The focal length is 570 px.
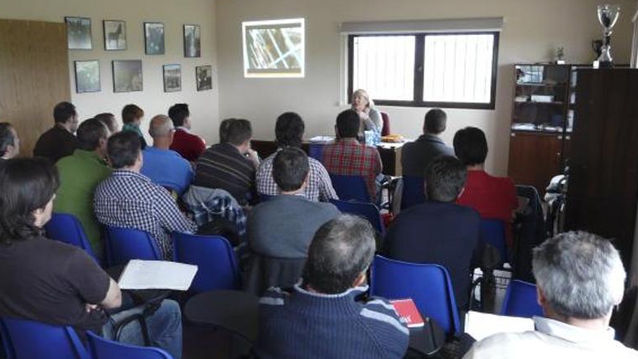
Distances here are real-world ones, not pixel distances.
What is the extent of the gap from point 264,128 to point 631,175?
642 centimetres

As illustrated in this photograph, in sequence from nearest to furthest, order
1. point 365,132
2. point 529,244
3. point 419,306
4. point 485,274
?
point 419,306
point 485,274
point 529,244
point 365,132

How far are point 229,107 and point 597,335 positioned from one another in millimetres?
8523

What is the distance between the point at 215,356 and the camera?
10.3 feet

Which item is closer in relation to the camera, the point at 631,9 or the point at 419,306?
the point at 419,306

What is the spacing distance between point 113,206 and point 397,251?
1538 mm

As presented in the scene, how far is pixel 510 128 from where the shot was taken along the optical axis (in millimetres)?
7294

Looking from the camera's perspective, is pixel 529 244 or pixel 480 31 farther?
pixel 480 31

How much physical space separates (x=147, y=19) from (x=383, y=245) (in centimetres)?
632

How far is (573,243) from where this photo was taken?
144cm

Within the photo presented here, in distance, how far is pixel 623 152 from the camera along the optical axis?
344 centimetres

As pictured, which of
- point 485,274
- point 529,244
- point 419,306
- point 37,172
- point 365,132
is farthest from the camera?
point 365,132

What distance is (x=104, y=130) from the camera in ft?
13.7

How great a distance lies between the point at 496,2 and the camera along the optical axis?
7314 mm

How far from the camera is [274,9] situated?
868cm

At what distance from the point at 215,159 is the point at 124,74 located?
4.32m

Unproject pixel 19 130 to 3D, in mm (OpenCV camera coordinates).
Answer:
(-3299, -539, 6208)

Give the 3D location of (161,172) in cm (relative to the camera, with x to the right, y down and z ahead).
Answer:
(-111, -5, 400)

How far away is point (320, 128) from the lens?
872 centimetres

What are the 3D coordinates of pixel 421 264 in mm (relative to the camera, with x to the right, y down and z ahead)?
(452, 374, 2532)

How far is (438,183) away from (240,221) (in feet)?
4.46

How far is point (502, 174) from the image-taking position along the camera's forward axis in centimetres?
772
